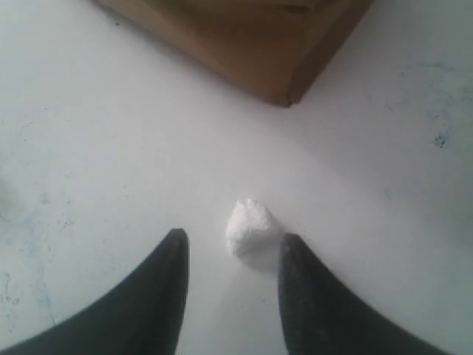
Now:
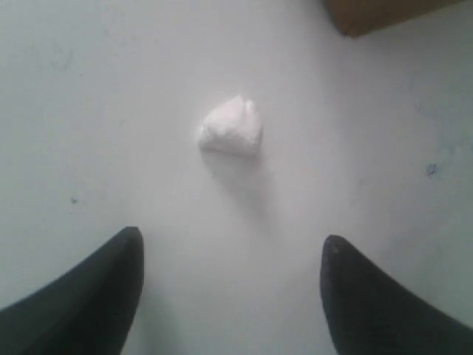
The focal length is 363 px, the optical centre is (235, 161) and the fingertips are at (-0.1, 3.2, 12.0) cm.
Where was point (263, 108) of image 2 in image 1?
[262, 196]
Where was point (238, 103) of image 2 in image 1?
[240, 207]
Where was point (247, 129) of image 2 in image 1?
[256, 221]
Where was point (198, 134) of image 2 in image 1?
[228, 247]
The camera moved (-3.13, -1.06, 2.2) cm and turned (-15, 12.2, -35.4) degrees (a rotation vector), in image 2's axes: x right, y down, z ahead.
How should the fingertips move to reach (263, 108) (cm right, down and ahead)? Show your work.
Match in image 1: (262, 196)
Lens distortion: small
Corrected for the turn = (262, 196) rotated by (15, -12.2, 35.4) degrees = (192, 92)
Shift in x = 192 - 263 = -71 px
Pixels from centre = 192 - 235 = -43 px
Depth = (focal length × move right - pixels from centre × move ahead) / shift = (363 × (-3.13) - (-43) × 2.2) / (-71) = (-1136.19 - (-94.6)) / (-71) = -1041.59 / (-71) = 14.7 cm
Right of the camera = (x - centre x) × depth / focal length = (263 - 235) × 14.7 / 363 = 1.1 cm
Down from the camera = (y - centre y) × depth / focal length = (108 - 161) × 14.7 / 363 = -2.1 cm
From the fingertips = (right, down, depth) - fingertips = (1.1, -2.1, 14.7) - (-0.1, 3.2, 12.0) = (1.2, -5.3, 2.7) cm
Between the fingers? no
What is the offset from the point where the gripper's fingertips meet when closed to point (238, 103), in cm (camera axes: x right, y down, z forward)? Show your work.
Match in image 1: (240, 207)
Lens distortion: small
Corrected for the turn = (240, 207) rotated by (15, -12.2, 35.4) degrees = (167, 87)
Shift in x = 167 - 238 = -71 px
Pixels from centre = 167 - 235 = -68 px
Depth = (focal length × move right - pixels from centre × move ahead) / shift = (363 × (-3.13) - (-68) × 2.2) / (-71) = (-1136.19 - (-149.6)) / (-71) = -986.59 / (-71) = 13.9 cm
Right of the camera = (x - centre x) × depth / focal length = (238 - 235) × 13.9 / 363 = 0.1 cm
Down from the camera = (y - centre y) × depth / focal length = (103 - 161) × 13.9 / 363 = -2.2 cm
From the fingertips = (right, down, depth) - fingertips = (0.1, -2.2, 13.9) - (-0.1, 3.2, 12.0) = (0.2, -5.4, 1.9) cm
Between the fingers? no
